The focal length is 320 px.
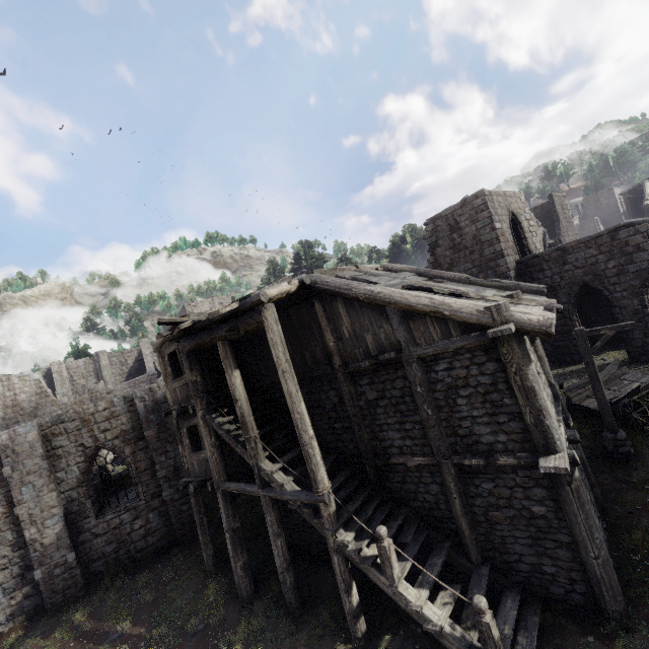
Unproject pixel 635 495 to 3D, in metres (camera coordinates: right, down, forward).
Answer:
(8.75, 4.81, 9.13)

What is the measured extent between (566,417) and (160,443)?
1622 cm

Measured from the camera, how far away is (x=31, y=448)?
1358 cm

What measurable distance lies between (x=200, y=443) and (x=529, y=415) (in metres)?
11.1

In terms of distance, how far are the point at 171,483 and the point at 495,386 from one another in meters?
15.1

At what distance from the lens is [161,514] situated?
15.5 meters

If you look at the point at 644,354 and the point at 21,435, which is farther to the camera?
the point at 644,354

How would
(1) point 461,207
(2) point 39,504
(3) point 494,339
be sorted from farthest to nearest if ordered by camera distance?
(1) point 461,207, (2) point 39,504, (3) point 494,339

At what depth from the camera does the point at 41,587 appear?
1305cm

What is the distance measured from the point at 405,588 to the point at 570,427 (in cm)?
612

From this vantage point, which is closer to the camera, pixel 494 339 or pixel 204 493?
pixel 494 339

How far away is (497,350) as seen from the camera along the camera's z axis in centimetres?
750

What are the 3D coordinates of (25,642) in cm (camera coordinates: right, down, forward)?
(-1090, 1160, 1184)

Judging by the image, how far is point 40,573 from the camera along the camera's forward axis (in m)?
13.1

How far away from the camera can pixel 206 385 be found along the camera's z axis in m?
11.7

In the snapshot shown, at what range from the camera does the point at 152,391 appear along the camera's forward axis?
15.8 m

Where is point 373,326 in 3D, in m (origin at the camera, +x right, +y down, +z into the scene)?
(1.41, 0.04, 9.33)

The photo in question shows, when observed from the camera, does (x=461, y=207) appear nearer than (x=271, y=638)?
No

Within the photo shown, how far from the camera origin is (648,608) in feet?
21.9

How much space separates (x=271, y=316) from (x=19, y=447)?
43.4 ft

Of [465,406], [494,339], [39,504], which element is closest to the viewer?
[494,339]

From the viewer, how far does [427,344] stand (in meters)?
8.36

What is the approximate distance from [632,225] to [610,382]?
25.1 feet
